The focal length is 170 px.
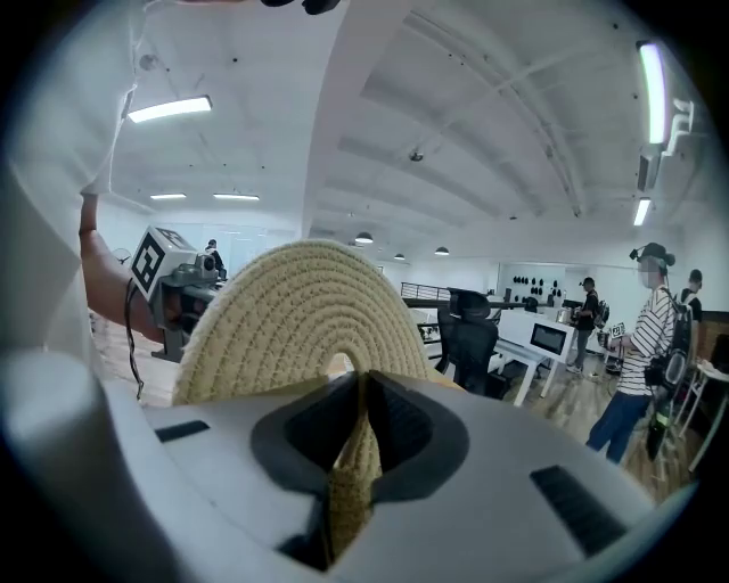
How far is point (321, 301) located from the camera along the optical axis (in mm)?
113

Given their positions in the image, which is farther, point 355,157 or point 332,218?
point 332,218

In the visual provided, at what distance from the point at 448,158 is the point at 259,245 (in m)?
5.413

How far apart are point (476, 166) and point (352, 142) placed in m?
2.554

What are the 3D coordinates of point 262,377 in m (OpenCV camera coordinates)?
(-0.059, 0.052, 0.086)

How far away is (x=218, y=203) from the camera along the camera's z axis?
447.2 cm

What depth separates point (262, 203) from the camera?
4.846 metres

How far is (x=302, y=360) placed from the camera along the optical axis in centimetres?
9.9

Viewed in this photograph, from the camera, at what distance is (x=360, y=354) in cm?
11.4

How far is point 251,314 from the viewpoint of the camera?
0.093 meters

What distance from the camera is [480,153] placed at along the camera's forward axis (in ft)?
7.236

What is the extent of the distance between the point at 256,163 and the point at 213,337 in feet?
16.378

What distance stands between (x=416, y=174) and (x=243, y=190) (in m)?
5.159

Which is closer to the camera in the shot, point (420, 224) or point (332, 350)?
point (332, 350)

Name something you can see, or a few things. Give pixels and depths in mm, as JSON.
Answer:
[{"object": "lid", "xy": [302, 314], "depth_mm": 106}]

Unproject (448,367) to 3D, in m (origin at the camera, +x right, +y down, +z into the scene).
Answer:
(0.619, 0.577, 1.112)

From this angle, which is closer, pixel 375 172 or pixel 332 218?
pixel 375 172

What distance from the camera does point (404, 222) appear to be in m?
6.174
